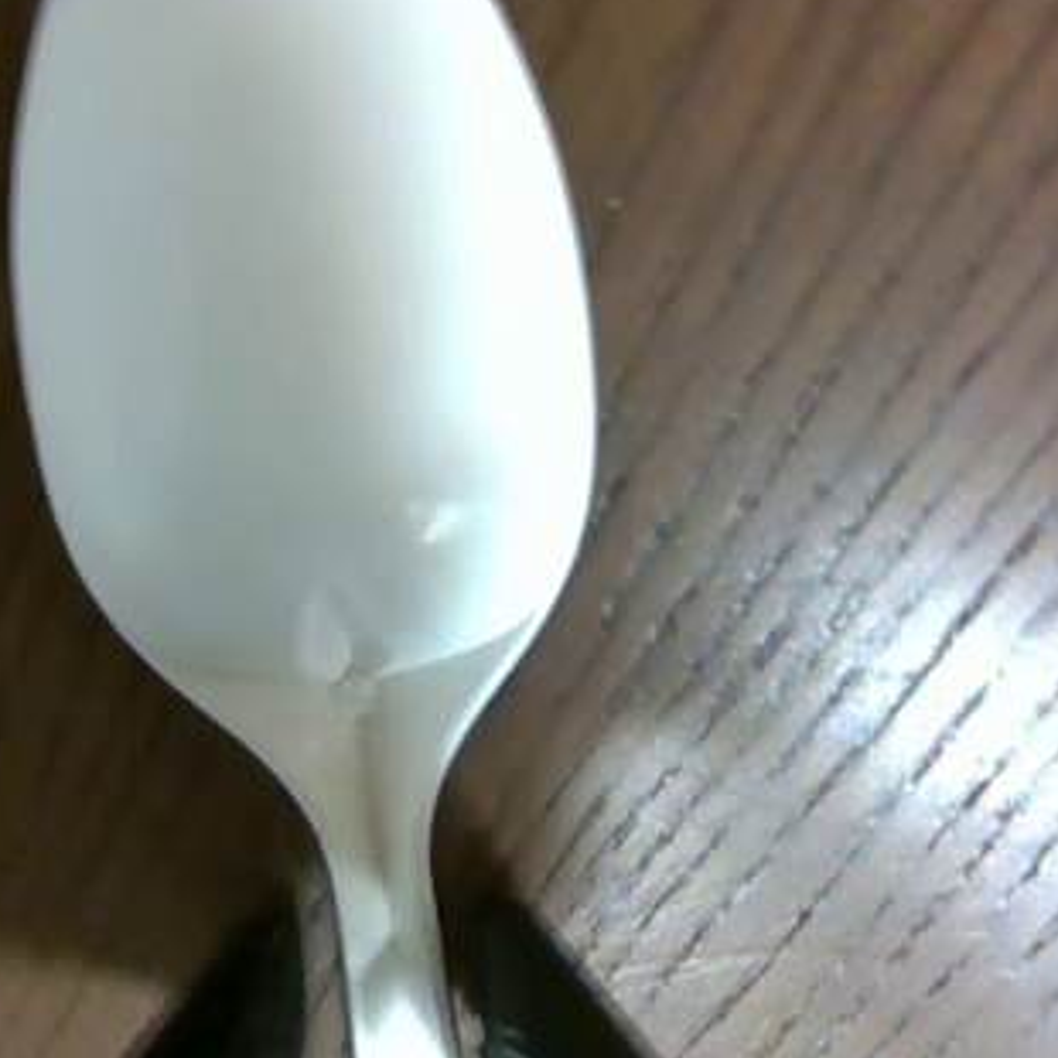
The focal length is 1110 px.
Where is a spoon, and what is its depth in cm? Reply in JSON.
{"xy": [295, 244], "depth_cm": 7.2}
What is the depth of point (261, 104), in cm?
6.9
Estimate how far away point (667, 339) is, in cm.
7.6
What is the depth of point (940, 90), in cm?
6.9
